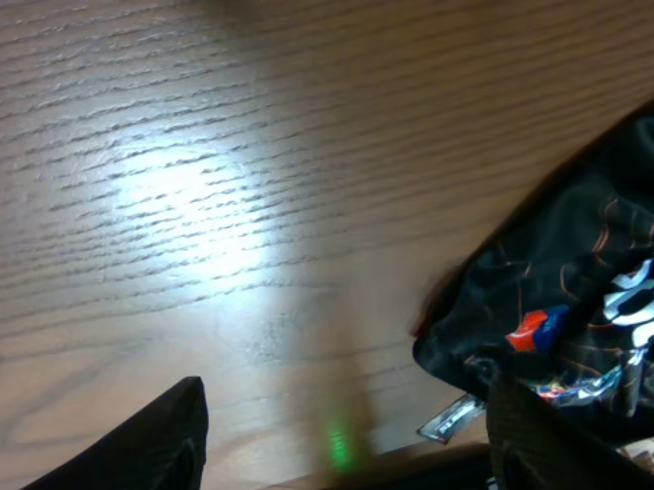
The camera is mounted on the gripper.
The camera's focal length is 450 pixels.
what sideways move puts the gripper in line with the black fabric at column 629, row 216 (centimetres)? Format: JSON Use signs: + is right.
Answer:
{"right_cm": 12.7}
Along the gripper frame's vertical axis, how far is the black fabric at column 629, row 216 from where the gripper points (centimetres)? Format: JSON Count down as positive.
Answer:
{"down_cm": -0.1}
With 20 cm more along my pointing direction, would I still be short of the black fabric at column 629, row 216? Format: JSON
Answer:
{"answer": false}
